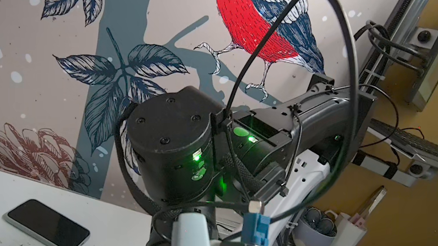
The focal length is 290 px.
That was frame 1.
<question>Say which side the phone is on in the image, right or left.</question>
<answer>Left.</answer>
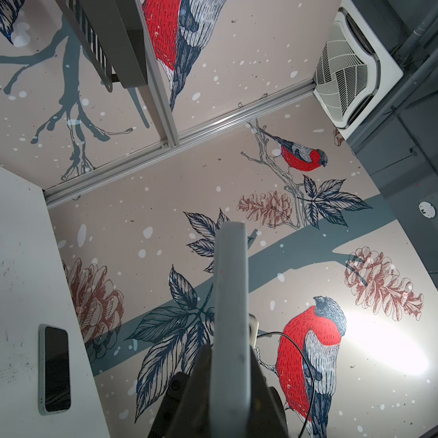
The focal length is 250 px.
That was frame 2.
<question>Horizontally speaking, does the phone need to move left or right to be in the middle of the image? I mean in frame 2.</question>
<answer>Right.</answer>
